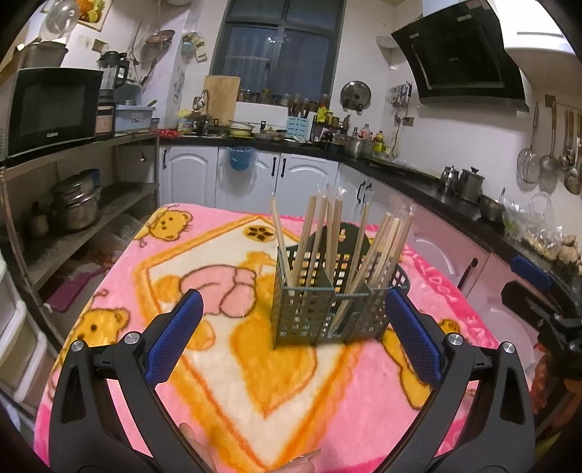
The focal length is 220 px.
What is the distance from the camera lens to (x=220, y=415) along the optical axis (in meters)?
0.17

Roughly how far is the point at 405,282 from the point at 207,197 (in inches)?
56.23

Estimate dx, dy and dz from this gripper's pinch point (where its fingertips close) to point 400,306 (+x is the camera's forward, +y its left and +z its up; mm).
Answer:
(-40, -50, 1)

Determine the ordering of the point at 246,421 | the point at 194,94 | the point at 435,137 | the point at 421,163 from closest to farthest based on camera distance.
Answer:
the point at 246,421
the point at 435,137
the point at 421,163
the point at 194,94

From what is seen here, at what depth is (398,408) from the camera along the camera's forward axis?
0.639 ft

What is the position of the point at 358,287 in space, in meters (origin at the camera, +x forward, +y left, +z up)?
(0.280, -0.088, -0.073)

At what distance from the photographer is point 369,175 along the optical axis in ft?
3.50

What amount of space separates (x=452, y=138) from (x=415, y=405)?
1453mm

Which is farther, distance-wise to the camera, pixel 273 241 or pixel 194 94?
pixel 194 94

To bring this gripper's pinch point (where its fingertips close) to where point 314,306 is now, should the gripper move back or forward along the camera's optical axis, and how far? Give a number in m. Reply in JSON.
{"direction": "forward", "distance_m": 0.127}

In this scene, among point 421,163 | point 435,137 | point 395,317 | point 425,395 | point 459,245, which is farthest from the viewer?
point 421,163

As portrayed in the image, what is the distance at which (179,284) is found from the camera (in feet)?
1.16

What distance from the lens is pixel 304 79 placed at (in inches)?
68.93

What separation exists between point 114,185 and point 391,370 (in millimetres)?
1732

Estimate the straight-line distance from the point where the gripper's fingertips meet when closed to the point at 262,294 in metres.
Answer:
0.26

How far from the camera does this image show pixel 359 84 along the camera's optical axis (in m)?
1.65

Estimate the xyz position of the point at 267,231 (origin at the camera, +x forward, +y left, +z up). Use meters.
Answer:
(0.600, 0.062, 0.001)

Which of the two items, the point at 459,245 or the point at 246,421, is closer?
the point at 246,421

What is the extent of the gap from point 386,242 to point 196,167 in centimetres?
137.0

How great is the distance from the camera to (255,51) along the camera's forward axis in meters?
1.62

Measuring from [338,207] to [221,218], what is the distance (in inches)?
17.11

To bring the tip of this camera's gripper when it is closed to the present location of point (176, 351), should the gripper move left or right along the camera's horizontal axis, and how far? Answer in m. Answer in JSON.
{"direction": "left", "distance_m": 0.047}

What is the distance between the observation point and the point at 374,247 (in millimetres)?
273

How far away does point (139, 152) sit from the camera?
1201 millimetres

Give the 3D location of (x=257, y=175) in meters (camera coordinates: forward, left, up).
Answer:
(1.443, 0.223, 0.372)

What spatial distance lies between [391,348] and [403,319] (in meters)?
0.28

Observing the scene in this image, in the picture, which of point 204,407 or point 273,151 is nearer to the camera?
point 204,407
